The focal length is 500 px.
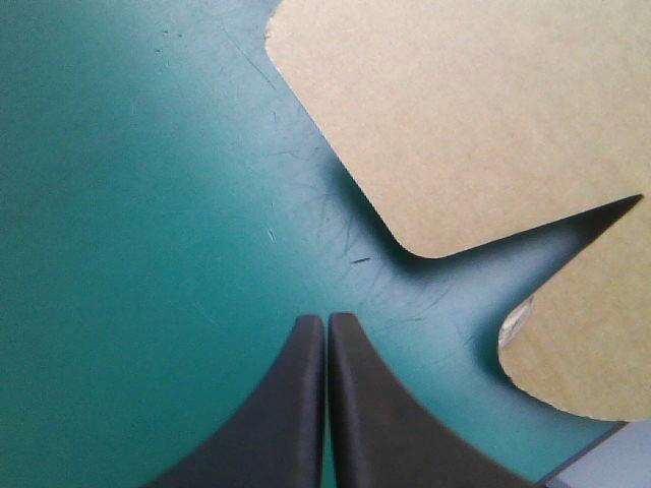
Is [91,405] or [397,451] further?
[91,405]

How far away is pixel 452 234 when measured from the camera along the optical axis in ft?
0.80

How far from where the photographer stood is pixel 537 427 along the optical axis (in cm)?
23.6

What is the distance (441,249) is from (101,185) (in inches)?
7.81

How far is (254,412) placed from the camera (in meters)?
0.08

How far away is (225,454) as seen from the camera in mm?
65

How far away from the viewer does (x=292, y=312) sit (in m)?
0.26

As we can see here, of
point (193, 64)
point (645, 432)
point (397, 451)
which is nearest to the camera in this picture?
point (397, 451)

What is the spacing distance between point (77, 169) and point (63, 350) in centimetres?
10.5

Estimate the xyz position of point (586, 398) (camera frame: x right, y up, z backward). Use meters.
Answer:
(0.121, -0.082, -0.232)

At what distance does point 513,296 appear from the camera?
251mm

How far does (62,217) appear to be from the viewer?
29.6cm

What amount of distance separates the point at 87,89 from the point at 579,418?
0.33 m

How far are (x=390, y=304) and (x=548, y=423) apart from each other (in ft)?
0.29

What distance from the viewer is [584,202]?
0.23 metres

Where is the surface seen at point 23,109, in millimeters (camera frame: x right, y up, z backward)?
(-186, 69, -317)

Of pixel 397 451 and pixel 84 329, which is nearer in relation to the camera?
pixel 397 451
